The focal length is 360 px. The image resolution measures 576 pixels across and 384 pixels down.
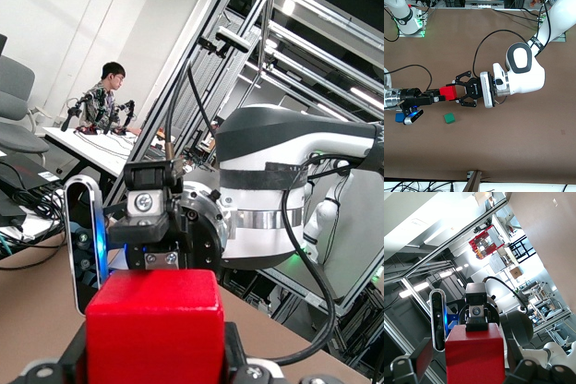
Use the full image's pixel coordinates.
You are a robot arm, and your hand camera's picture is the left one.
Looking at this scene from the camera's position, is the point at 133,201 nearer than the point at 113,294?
No

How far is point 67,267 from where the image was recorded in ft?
2.984

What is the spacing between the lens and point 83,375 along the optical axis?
13.3 centimetres

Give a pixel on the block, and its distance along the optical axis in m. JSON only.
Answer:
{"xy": [155, 348], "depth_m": 0.127}

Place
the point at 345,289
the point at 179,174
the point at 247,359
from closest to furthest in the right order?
1. the point at 247,359
2. the point at 179,174
3. the point at 345,289

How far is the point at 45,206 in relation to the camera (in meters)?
1.100

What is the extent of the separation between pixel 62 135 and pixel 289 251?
80.03 inches

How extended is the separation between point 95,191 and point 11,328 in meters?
0.570

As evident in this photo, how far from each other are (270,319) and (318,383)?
4.229ft

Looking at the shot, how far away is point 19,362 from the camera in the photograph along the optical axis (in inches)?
22.97

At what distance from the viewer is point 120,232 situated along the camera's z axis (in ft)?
0.516

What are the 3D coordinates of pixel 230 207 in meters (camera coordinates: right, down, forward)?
(0.044, 0.018, 0.413)

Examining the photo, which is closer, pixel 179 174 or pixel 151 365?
pixel 151 365

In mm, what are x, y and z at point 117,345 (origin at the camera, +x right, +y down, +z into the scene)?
(-27, 55, 126)

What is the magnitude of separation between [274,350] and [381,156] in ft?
2.884

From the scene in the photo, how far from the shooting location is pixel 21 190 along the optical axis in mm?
1037

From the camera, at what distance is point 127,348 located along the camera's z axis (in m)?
0.126

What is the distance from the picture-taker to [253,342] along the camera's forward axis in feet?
3.555
